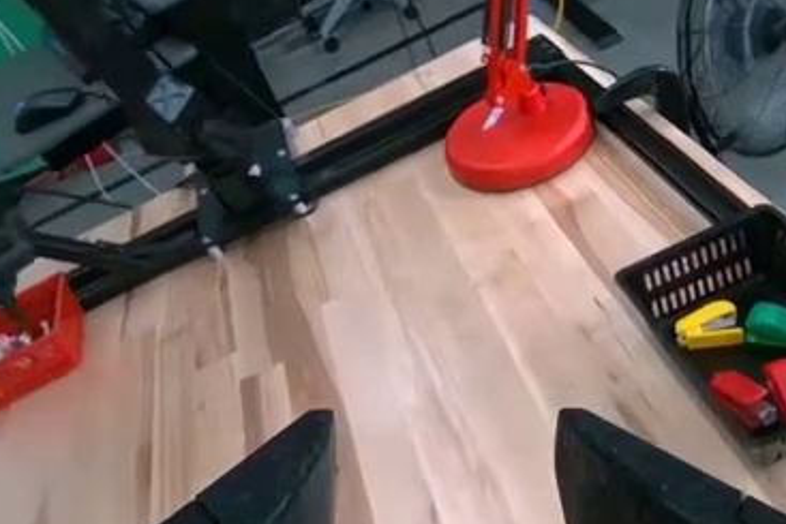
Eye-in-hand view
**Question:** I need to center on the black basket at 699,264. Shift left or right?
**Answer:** Right, as far as I can tell.

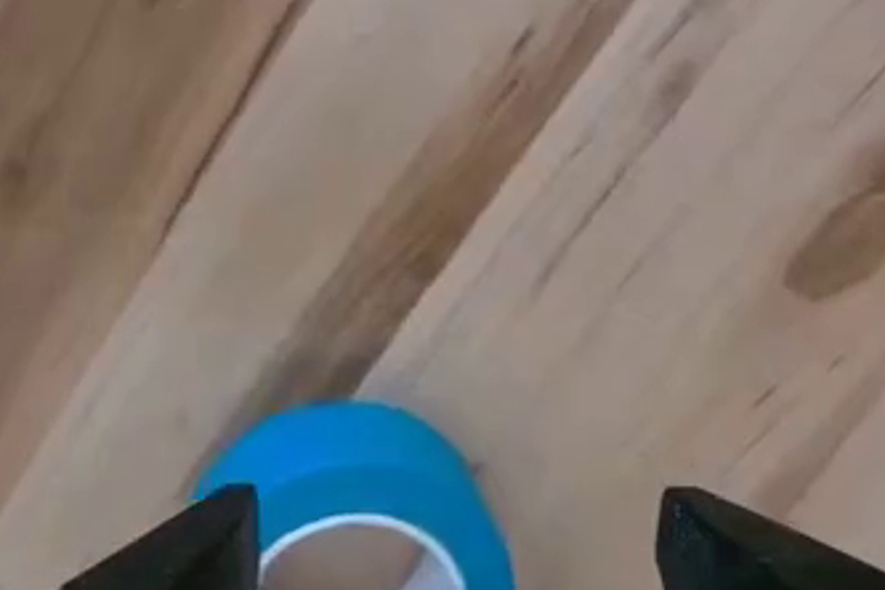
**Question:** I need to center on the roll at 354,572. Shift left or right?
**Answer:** Left, as far as I can tell.

